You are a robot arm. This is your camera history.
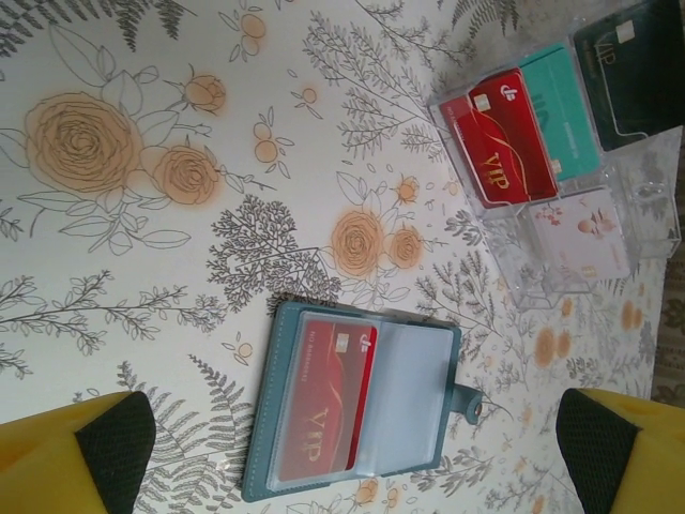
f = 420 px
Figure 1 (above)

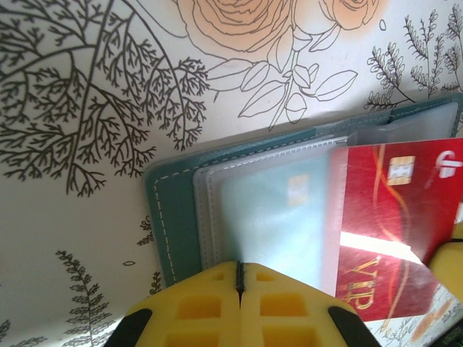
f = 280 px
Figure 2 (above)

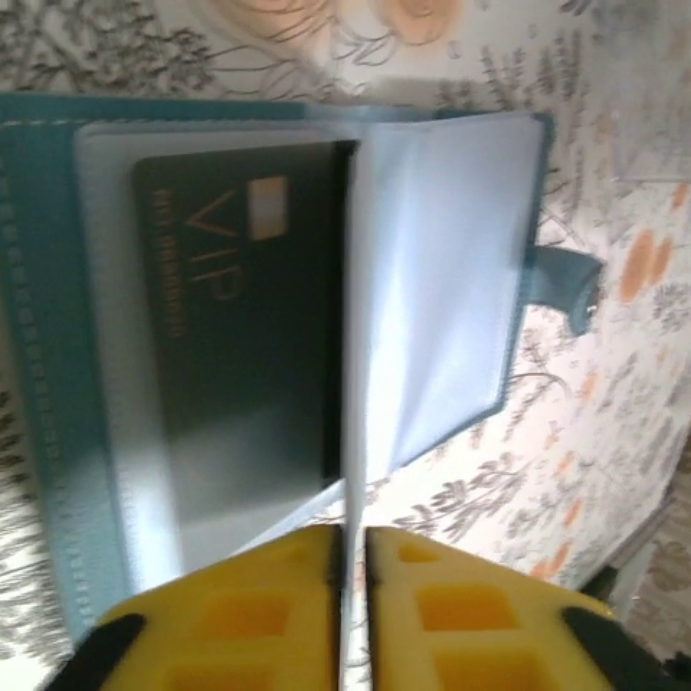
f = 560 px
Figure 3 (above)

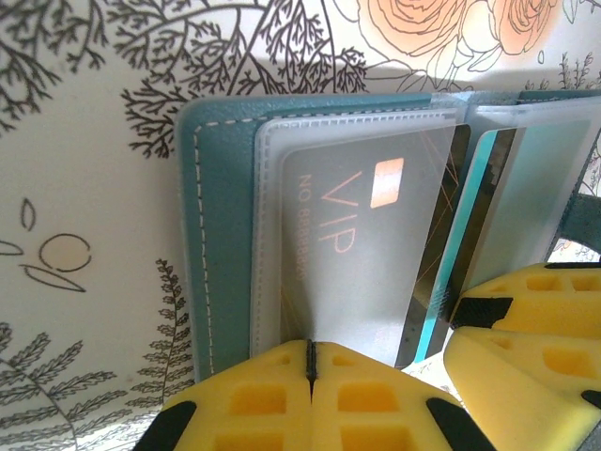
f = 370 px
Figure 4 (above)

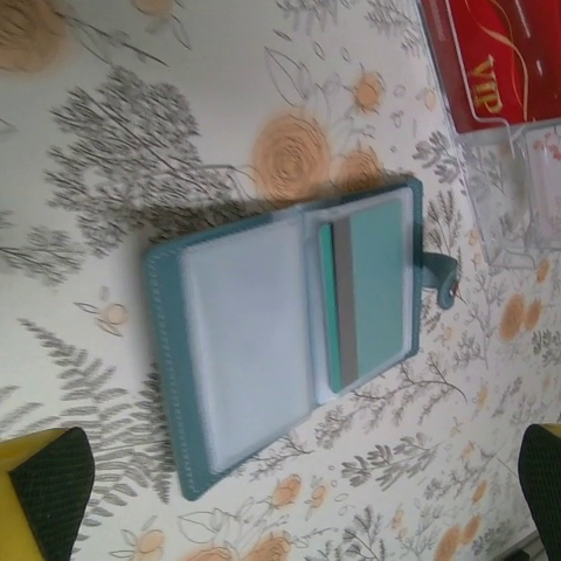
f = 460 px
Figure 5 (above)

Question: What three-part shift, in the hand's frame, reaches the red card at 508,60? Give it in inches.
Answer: right 4.0 in, up 2.9 in, forward 6.8 in

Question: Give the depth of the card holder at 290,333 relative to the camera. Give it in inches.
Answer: around 7.7 in

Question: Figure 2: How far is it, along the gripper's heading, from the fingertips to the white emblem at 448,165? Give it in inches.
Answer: around 0.9 in

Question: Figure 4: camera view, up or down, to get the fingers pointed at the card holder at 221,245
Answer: up

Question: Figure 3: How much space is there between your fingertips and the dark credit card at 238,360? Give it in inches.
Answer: around 1.6 in

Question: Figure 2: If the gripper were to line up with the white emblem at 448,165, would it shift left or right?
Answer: right

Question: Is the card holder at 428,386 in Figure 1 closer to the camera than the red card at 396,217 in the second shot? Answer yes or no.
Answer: no

